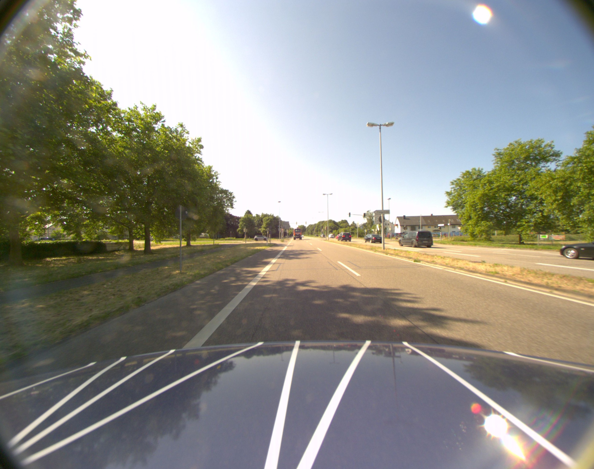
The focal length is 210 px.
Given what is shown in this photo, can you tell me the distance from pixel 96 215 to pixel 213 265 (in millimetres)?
12615

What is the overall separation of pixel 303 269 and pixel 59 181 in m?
15.2

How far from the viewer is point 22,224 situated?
9750mm

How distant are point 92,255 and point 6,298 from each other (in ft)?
74.6

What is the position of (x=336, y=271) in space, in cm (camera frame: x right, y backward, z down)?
(164, -901, 152)

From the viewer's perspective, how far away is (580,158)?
21518 mm

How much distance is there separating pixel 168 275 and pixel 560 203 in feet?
133

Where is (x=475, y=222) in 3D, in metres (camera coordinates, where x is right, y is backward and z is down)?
(29.25, -34.46, -2.31)

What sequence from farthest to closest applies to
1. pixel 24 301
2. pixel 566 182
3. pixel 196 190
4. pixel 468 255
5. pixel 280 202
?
1. pixel 280 202
2. pixel 566 182
3. pixel 196 190
4. pixel 468 255
5. pixel 24 301

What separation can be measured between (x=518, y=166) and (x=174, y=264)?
47.7m

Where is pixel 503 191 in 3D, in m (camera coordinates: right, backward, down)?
(31.19, -31.72, -6.88)

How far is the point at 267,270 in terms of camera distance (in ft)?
32.6

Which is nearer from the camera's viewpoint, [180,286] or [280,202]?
[180,286]

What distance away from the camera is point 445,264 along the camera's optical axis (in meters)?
9.48

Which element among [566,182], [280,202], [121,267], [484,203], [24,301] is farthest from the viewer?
[280,202]

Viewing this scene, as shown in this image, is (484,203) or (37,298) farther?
(484,203)

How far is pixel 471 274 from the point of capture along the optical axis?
24.3ft

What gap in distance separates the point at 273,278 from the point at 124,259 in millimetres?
18361

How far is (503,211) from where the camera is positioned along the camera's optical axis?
33.3 m

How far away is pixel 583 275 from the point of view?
7500 millimetres

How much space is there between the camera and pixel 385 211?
16537 mm

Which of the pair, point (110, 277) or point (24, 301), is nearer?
point (24, 301)

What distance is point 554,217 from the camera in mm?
28703
